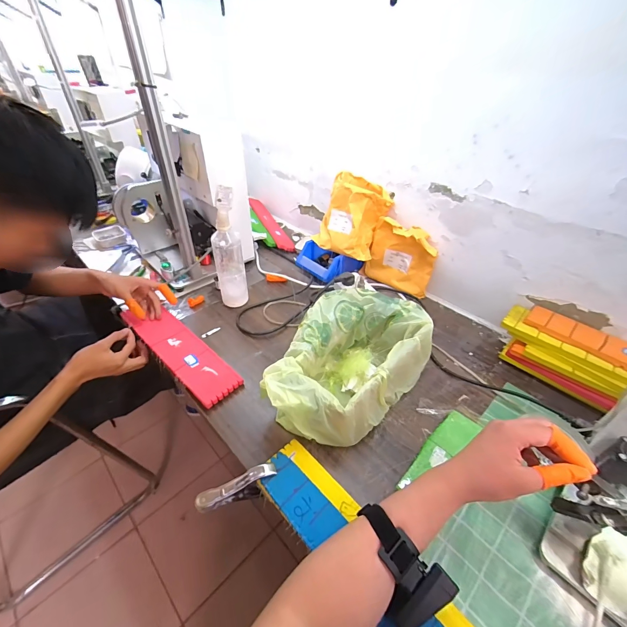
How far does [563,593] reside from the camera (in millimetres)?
366

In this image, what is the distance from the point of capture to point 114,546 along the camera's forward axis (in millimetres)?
944

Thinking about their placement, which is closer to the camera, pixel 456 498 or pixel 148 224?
pixel 456 498

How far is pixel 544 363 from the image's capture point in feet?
1.87

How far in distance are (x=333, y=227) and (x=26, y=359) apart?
0.78 meters

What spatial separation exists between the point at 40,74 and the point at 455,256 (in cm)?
242.8

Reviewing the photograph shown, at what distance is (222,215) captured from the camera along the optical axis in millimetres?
634

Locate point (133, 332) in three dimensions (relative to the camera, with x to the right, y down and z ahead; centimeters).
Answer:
(-38.3, 4.0, 66.7)

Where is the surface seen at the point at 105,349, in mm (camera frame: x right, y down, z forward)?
(-406, 70, 611)

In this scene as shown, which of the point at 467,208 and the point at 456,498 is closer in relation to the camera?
the point at 456,498

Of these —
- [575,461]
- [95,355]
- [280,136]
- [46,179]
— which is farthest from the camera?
[280,136]

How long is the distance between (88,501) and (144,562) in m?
0.30

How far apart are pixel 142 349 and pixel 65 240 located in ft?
0.81

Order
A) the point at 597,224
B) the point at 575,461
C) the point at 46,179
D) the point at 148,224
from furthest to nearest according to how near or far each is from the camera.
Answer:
1. the point at 148,224
2. the point at 597,224
3. the point at 46,179
4. the point at 575,461

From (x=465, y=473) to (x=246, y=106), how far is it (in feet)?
3.71

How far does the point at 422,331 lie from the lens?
21.59 inches

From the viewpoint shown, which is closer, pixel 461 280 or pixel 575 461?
pixel 575 461

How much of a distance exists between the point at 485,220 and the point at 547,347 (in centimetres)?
26.3

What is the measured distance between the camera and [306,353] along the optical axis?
512 millimetres

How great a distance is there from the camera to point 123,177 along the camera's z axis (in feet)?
3.33

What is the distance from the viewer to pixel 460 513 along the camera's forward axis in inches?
16.85

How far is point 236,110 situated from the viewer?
100.9cm

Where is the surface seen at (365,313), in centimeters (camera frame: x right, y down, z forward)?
(9.5, 0.0, 57.3)
